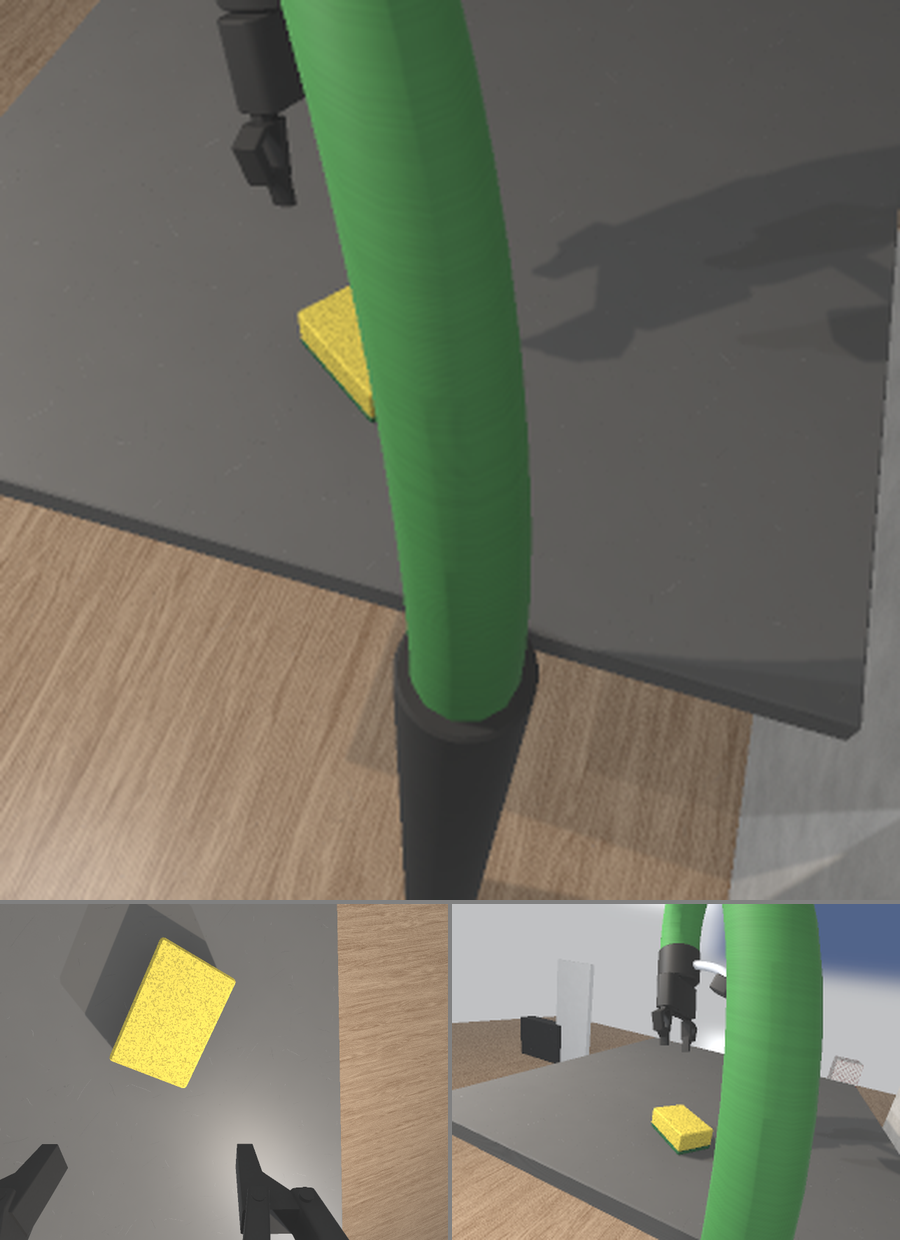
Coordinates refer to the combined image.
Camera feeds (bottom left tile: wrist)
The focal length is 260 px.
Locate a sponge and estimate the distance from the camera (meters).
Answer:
(172, 1015), 0.197 meters

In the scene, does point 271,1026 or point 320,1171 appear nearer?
point 271,1026

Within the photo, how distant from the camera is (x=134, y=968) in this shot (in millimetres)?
214

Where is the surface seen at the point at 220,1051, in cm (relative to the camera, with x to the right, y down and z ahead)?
(-0.3, -1.9, 25.3)

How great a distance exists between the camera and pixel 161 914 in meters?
0.210

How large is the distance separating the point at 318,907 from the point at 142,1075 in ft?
0.732

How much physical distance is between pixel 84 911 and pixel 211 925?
9.6cm

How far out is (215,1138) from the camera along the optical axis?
0.276 m

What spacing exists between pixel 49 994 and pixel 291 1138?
27.2 centimetres

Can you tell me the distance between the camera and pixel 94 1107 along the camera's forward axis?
23.3 cm

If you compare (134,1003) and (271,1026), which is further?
(271,1026)

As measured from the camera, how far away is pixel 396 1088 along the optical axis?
1504 millimetres

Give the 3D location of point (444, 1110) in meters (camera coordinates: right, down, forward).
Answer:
(1.401, 0.246, 1.672)

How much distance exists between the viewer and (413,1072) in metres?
1.509

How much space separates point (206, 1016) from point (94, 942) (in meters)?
0.102

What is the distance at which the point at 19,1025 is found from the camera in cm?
20.2

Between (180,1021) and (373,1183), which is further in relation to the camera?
(373,1183)

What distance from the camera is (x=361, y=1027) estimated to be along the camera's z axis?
52.19 inches
